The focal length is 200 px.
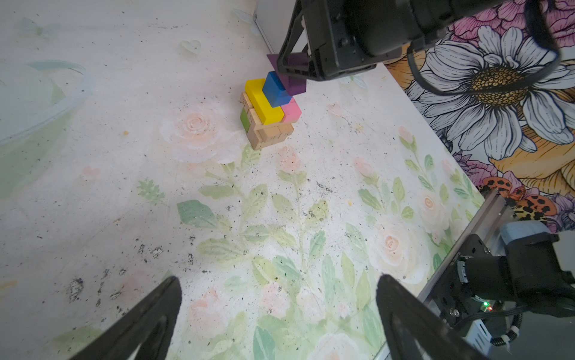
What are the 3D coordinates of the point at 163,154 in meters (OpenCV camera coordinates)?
(-0.157, -0.024, 0.271)

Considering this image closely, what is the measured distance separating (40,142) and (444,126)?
32.89 inches

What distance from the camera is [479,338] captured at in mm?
333

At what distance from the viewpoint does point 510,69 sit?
1.501 feet

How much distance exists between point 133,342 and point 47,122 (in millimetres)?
306

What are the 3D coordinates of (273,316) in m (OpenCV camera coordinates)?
(-0.009, 0.161, 0.241)

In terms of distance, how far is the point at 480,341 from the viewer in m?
0.331

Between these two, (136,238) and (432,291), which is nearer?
(136,238)

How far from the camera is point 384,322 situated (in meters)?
0.092

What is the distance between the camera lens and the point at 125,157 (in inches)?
9.96

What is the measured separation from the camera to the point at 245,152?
31.5cm

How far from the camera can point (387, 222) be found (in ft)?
1.182

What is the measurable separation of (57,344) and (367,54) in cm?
34.9

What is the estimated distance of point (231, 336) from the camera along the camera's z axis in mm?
220

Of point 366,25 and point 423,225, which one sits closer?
point 366,25

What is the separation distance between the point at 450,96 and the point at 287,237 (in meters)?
0.601

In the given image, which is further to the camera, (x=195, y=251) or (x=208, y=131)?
(x=208, y=131)

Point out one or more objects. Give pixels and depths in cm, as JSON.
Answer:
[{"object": "blue block", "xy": [275, 90], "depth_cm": 25.4}, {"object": "yellow block", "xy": [264, 104], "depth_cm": 26.9}, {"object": "pink block", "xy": [292, 110], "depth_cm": 28.3}]
